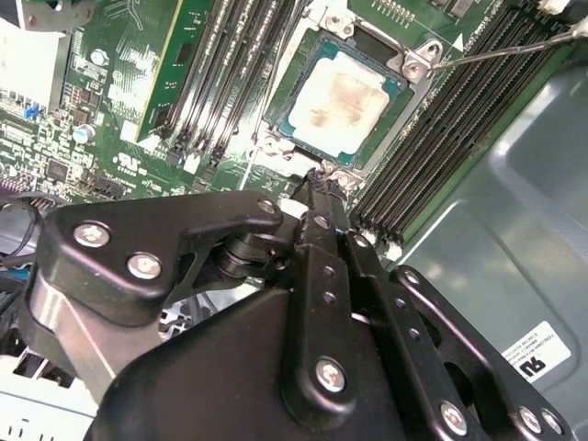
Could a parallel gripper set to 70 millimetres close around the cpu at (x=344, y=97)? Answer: Yes
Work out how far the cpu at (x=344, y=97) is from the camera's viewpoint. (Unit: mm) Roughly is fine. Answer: 188 millimetres
